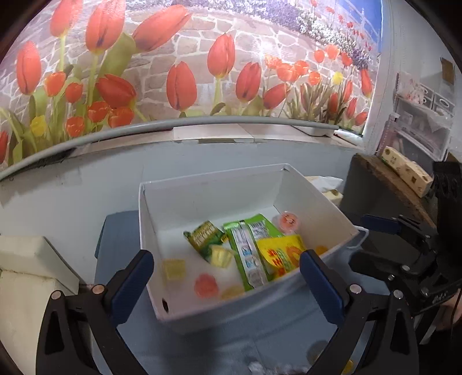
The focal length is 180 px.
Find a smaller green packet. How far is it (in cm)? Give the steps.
Position in the image: (204, 235)
Edges: (195, 249), (213, 224)
Size in pixels = sqrt((213 - 195)^2 + (249 - 224)^2) = 31 px
True size ≈ 5.6 cm
Distance from the camera = focal length * true size / size in pixels = 180 * 5.6 / 31 = 32.5 cm
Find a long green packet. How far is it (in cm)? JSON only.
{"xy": [248, 254], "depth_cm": 28.4}
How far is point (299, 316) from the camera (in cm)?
22.3
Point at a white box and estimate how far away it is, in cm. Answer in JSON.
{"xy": [202, 199], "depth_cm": 31.8}
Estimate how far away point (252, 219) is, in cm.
35.3
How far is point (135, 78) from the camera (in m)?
0.237
